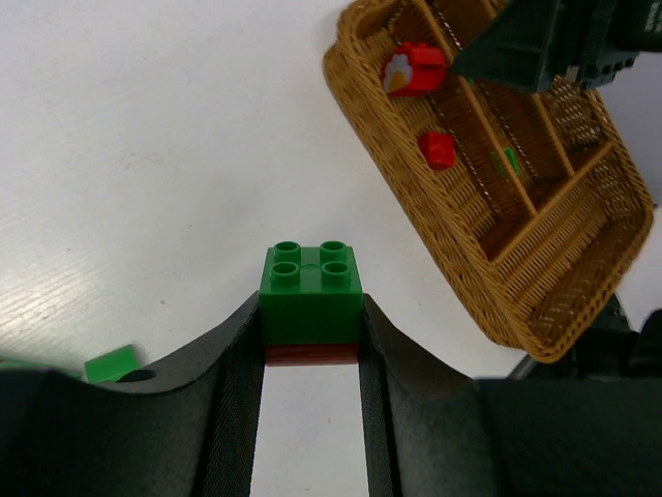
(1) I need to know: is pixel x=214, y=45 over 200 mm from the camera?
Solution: yes
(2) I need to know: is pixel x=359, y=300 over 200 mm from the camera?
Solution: no
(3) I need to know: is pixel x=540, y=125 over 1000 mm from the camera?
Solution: no
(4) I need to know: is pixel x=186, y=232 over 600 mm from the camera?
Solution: no
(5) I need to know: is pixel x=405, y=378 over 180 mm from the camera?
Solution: no
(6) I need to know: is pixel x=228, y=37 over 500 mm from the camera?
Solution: no
